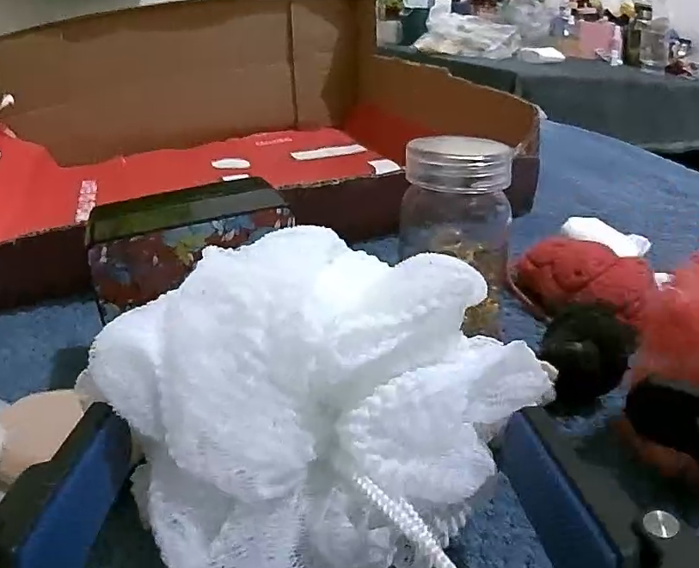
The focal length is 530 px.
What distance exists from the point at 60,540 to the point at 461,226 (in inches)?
6.20

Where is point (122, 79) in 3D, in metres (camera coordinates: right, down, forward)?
(-0.200, -0.181, 0.416)

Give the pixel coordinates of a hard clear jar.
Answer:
(456, 226)

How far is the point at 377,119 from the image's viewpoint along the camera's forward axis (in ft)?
1.57

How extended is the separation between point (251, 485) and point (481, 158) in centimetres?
13.5

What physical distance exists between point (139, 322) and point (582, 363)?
0.443 ft

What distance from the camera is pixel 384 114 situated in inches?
18.56

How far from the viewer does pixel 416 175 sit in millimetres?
190

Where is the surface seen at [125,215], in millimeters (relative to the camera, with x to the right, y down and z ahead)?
(-72, -22, 161)

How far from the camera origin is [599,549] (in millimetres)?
66

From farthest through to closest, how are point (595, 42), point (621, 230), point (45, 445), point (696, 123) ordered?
point (595, 42) > point (696, 123) > point (621, 230) > point (45, 445)

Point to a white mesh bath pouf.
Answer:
(318, 433)

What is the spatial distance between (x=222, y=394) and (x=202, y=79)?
0.42 metres

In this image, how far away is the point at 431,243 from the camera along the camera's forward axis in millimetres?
194

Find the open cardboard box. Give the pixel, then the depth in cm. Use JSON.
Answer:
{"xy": [180, 80], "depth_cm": 43.9}

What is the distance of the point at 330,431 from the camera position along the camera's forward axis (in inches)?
3.89

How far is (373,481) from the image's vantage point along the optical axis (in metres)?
0.10

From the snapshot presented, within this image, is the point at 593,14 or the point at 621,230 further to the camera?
the point at 593,14

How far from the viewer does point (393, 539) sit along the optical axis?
9.5cm

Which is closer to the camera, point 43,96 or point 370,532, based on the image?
point 370,532
